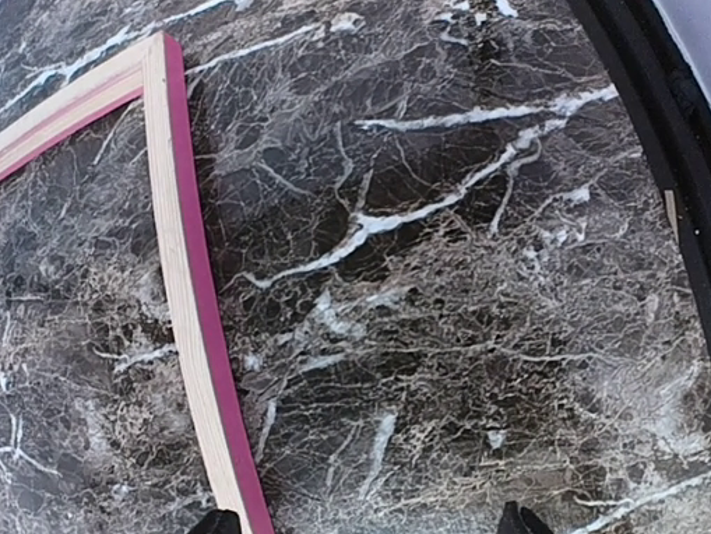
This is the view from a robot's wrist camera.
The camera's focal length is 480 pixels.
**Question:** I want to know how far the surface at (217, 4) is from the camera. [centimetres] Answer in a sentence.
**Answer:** Measured from the camera, the surface at (217, 4) is 23.4 centimetres away.

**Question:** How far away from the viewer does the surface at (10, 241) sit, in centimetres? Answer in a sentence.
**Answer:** Seen from the camera, the surface at (10, 241) lies at a depth of 26.0 centimetres.

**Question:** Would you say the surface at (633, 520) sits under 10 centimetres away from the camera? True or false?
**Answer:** false

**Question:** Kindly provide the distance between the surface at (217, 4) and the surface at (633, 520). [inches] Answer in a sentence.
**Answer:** The distance from the surface at (217, 4) to the surface at (633, 520) is 13.0 inches.

